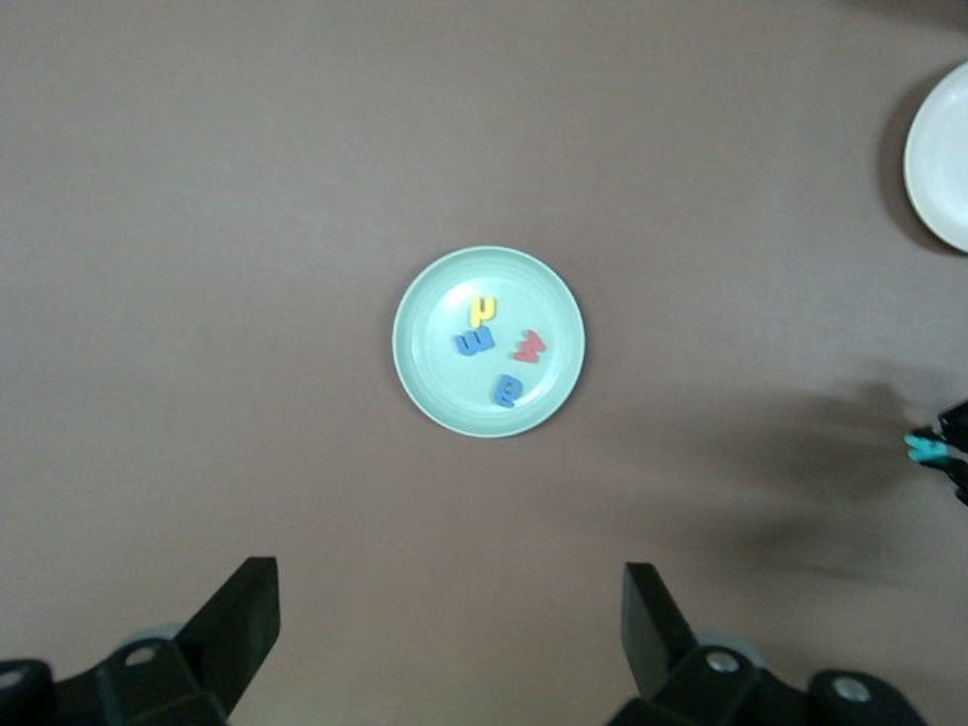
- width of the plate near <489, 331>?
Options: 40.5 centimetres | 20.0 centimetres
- 20.0 centimetres
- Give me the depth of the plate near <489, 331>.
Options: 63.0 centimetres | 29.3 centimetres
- 63.0 centimetres
